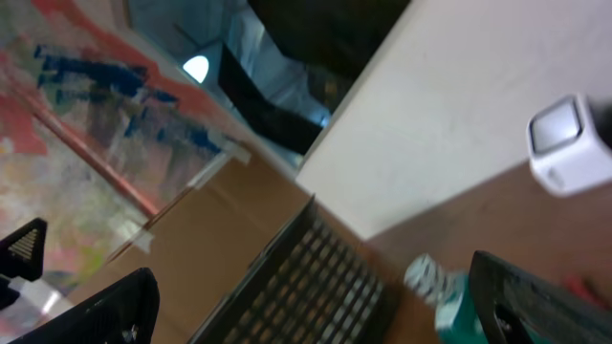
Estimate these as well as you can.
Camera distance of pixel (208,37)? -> 101.1 centimeters
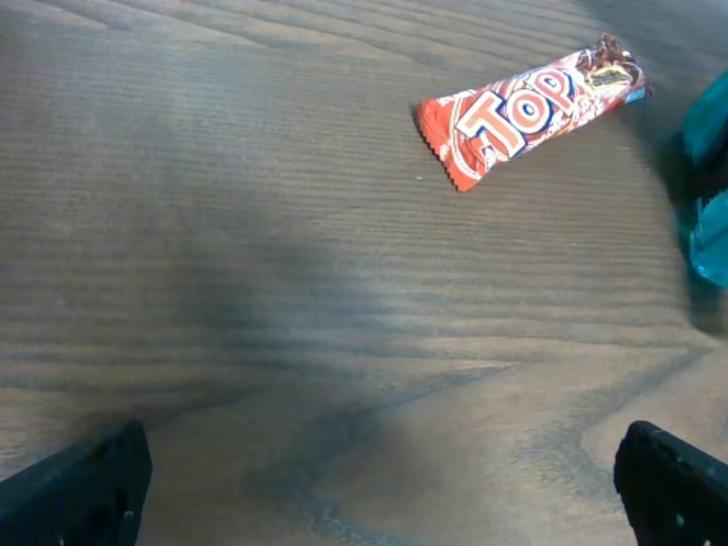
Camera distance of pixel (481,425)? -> 19.6 centimeters
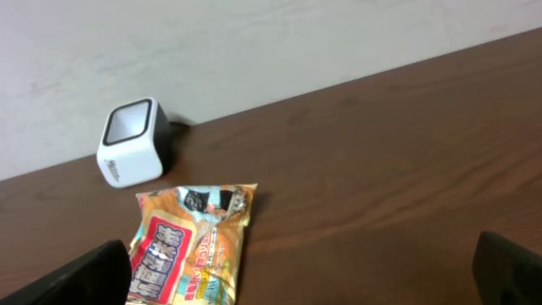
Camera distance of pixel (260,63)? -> 57.1 centimeters
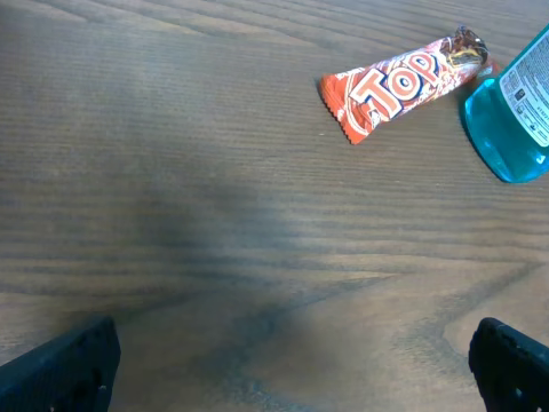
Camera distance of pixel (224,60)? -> 25.6 centimeters
